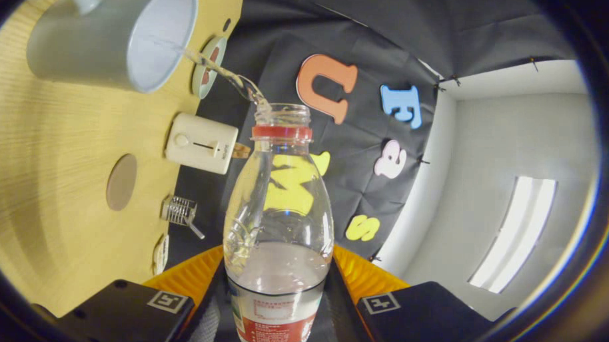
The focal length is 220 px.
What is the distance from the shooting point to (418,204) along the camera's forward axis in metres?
1.594

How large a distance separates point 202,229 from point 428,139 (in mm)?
1520

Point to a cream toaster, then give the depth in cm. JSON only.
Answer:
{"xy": [201, 144], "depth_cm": 43.2}

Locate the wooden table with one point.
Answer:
[44,179]

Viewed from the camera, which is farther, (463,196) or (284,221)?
(463,196)

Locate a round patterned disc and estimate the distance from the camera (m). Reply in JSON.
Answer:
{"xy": [206, 82], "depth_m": 0.520}

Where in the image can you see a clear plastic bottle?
[277, 213]

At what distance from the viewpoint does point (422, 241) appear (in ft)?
6.028

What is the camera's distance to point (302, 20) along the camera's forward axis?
0.741m

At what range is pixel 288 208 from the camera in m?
0.099

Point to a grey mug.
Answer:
(111, 39)

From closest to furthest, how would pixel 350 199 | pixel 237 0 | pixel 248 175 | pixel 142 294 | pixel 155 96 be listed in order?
pixel 142 294
pixel 248 175
pixel 155 96
pixel 237 0
pixel 350 199

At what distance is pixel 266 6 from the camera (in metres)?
0.653

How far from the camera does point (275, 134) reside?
10.0 cm

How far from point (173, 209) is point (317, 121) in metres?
0.706

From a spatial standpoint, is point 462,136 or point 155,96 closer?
point 155,96

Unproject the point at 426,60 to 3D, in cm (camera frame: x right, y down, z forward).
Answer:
(78.4, -74.9, 102.1)

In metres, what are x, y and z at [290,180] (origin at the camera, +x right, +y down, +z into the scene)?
(-0.006, 0.005, 0.101)

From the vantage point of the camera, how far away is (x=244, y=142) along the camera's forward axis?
2.670 ft

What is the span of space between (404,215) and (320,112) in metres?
1.163

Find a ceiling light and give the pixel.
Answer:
[510, 232]

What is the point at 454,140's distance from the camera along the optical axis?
1.642 metres

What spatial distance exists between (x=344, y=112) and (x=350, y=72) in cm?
23.1
